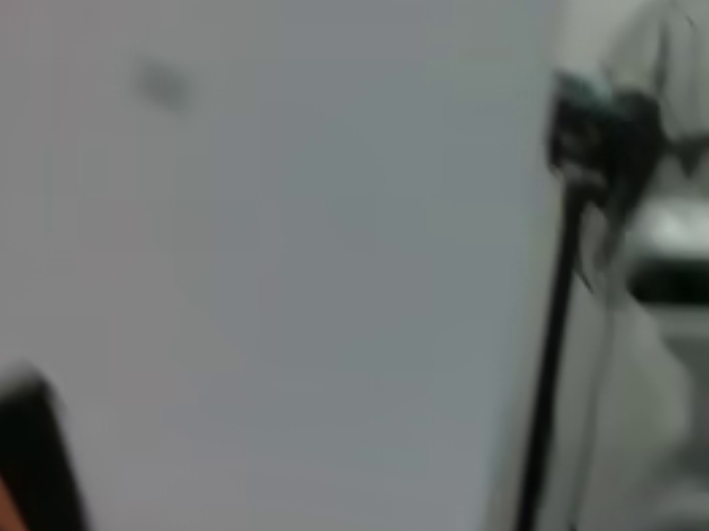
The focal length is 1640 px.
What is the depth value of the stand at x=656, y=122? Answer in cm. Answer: From where the picture was taken, the stand at x=656, y=122 is about 279.0 cm away.
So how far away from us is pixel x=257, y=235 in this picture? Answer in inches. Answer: From where the picture was taken, pixel x=257, y=235 is about 34.4 in away.
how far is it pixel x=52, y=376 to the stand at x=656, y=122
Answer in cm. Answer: The straight-line distance between pixel x=52, y=376 and the stand at x=656, y=122 is 204.0 cm.
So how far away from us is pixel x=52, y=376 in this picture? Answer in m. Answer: Along the camera's viewing axis, pixel x=52, y=376 is 0.890 m out.
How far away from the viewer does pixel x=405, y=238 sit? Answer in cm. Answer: Pixel x=405, y=238 appears at a camera distance of 87.0 cm.
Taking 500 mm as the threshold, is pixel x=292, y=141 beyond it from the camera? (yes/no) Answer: yes
